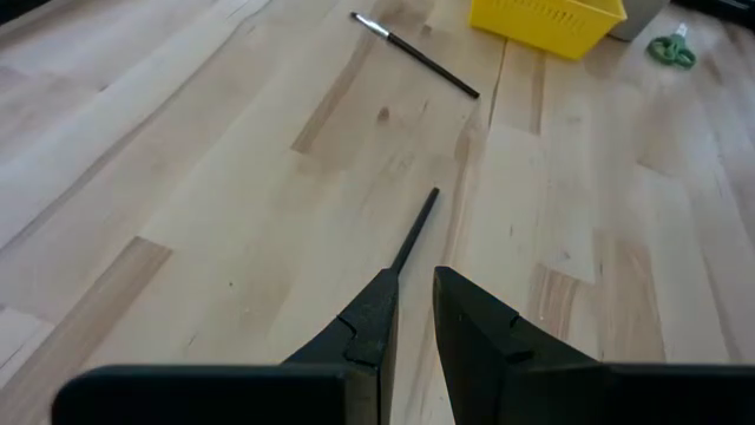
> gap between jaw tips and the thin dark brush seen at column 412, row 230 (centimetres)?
12.6
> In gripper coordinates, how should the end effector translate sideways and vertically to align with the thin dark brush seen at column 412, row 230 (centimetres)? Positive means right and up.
[0.9, -3.3]
